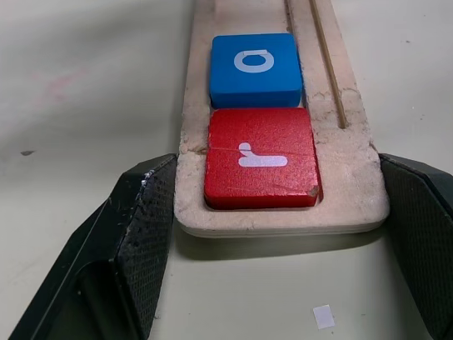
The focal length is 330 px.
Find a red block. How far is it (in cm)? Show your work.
Location: (261, 156)
Opposite edges: (207, 159), (315, 158)
Span in pixels = sqrt((315 - 207)**2 + (159 - 158)**2) = 108 px
Physical span ~ 3.0 cm
Distance = focal length * physical span / span in pixels = 330 * 3.0 / 108 = 9.2 cm
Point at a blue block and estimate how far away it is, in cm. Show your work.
Location: (256, 71)
Opposite edges: (211, 71), (300, 69)
Span in pixels = sqrt((300 - 211)**2 + (71 - 69)**2) = 89 px
Physical span ~ 3.0 cm
Distance = focal length * physical span / span in pixels = 330 * 3.0 / 89 = 11.1 cm
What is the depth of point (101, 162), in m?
0.106
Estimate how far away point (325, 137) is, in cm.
10.2
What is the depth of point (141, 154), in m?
0.107
